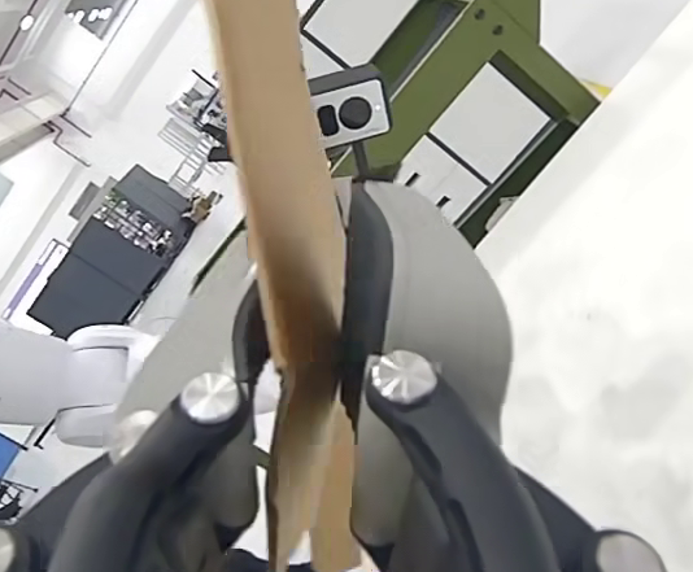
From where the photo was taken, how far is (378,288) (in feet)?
0.326

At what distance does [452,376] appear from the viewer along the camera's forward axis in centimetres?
9.6

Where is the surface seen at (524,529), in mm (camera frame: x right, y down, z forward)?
(19, 27, 71)

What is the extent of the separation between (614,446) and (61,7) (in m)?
7.049

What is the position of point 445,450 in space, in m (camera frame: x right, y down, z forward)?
(0.011, 0.021, 0.079)

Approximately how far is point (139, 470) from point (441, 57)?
0.634 meters

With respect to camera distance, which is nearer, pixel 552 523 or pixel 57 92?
pixel 552 523

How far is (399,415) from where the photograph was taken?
0.271 ft

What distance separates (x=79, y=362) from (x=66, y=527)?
20.30 inches

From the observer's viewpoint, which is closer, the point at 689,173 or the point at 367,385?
the point at 367,385

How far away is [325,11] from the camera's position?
67.58 inches

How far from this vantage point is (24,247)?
5.816 meters

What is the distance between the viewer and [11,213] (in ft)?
18.976

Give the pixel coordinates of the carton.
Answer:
(261, 119)

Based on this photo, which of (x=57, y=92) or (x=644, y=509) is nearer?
(x=644, y=509)

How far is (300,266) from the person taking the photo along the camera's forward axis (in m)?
0.106

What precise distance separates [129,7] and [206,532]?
682.7cm

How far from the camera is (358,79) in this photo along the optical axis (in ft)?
1.071
